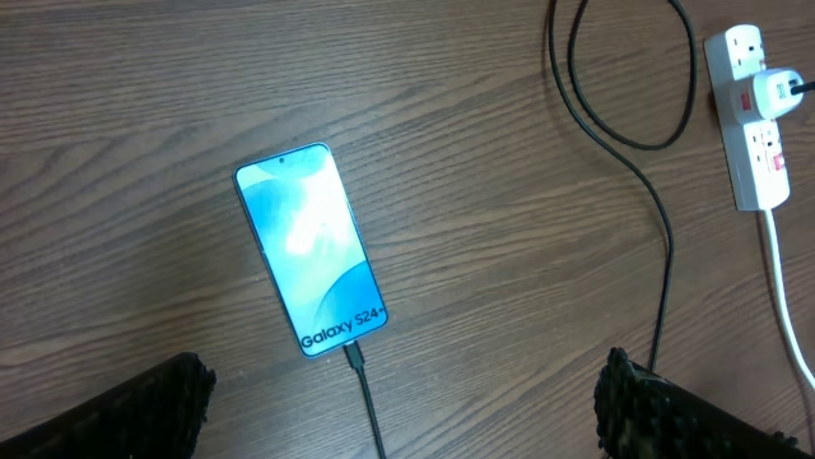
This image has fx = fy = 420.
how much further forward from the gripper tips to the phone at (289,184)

22.9 cm

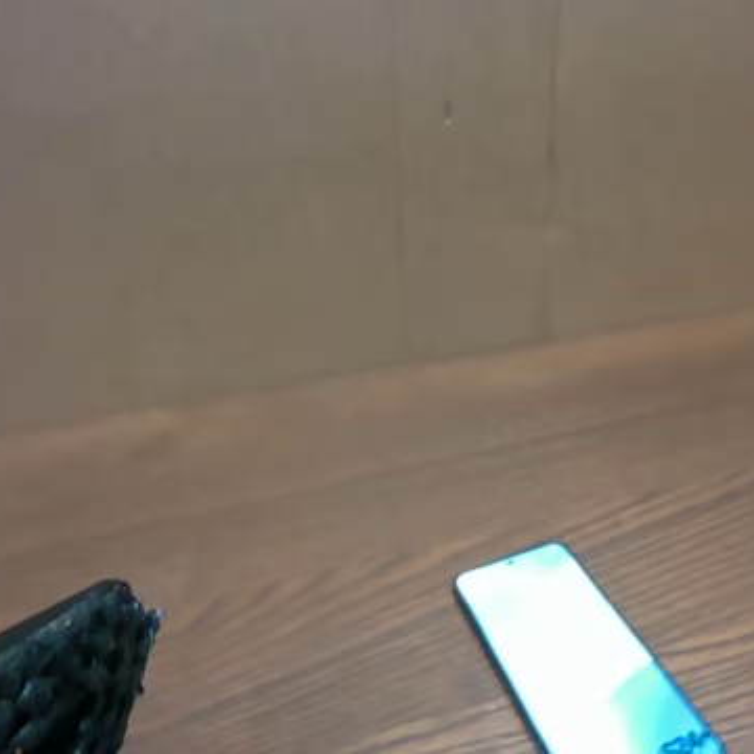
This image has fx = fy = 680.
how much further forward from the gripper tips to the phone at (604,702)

15.6 cm

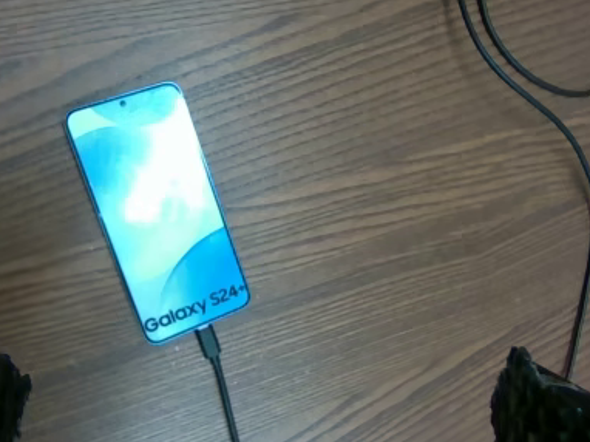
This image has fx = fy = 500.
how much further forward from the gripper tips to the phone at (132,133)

23.1 cm

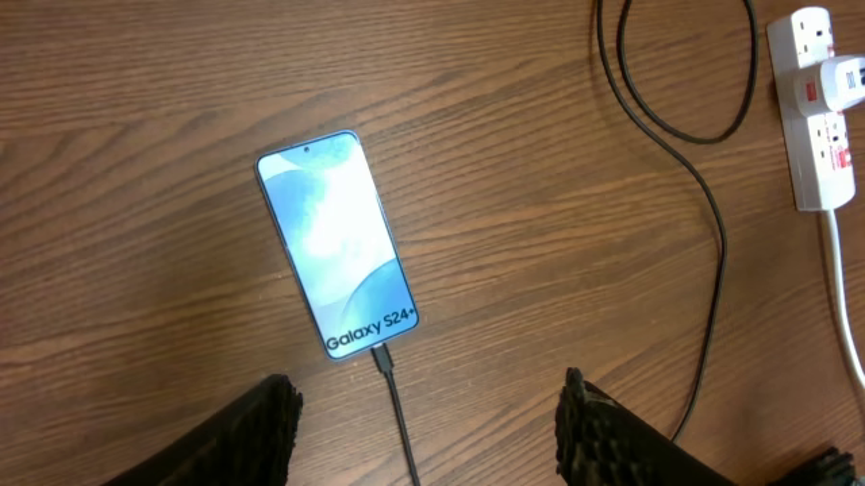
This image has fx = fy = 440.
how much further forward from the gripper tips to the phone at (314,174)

23.2 cm

